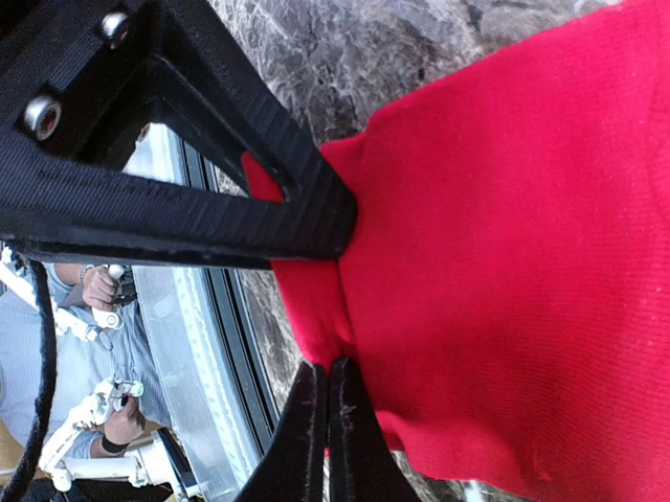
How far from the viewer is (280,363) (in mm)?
133

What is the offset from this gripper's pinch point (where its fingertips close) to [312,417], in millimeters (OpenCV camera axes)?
(-3, -1, -23)

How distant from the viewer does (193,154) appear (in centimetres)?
18.4

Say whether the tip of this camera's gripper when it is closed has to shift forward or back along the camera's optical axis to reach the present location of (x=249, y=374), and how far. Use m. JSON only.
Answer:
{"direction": "forward", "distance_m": 0.083}

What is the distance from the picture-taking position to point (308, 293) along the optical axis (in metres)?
0.081

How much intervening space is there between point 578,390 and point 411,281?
0.118ft

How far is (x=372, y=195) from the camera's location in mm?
71

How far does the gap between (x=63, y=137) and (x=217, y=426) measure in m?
0.240

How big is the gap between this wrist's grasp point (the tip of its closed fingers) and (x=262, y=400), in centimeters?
9.4

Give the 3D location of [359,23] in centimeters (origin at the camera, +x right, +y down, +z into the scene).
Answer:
(0.8, -5.3, 7.1)

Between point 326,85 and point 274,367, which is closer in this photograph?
point 326,85

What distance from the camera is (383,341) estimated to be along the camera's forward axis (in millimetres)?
74

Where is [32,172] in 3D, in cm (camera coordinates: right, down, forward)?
(-4.4, -1.2, 4.1)

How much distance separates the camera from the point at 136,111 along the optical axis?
7.7cm

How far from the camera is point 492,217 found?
0.169 feet

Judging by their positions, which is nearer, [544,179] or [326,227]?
[544,179]

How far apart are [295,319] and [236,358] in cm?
10.6

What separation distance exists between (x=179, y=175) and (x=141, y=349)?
2.786ft

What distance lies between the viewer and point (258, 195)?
7.1 cm

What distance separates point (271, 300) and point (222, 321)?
0.242 ft

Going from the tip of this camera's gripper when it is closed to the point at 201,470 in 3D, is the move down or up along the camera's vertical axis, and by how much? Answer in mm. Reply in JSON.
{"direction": "down", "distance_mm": 261}

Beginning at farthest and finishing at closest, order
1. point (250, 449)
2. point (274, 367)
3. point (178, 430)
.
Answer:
point (178, 430)
point (250, 449)
point (274, 367)

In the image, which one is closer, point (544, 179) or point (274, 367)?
point (544, 179)

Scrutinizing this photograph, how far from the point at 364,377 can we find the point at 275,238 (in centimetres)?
3.9

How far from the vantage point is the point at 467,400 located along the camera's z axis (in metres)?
0.059

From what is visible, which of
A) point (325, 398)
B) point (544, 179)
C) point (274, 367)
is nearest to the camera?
point (544, 179)

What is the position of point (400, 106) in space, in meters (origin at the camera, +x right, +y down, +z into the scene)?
(0.014, -0.027, 0.062)
